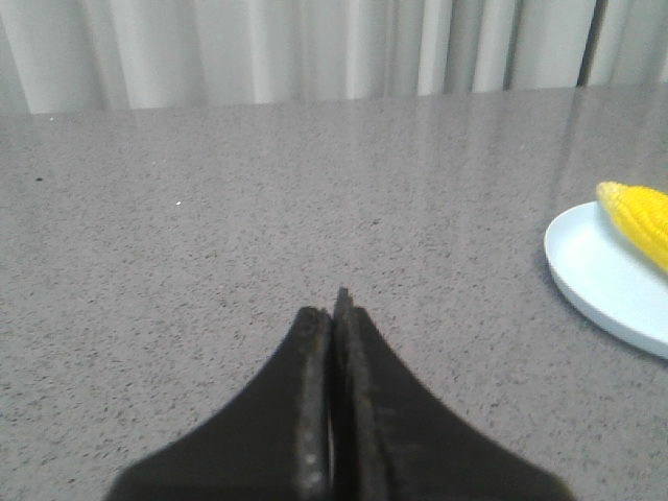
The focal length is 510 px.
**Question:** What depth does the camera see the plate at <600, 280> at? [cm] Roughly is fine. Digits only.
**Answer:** 38

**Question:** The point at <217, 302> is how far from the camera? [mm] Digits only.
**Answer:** 366

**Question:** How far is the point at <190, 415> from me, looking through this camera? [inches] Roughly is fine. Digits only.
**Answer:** 11

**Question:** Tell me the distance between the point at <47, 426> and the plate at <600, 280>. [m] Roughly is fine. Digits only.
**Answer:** 0.37

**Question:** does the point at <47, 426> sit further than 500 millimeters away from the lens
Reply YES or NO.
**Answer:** NO

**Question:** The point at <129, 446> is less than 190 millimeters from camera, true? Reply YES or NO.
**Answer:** NO

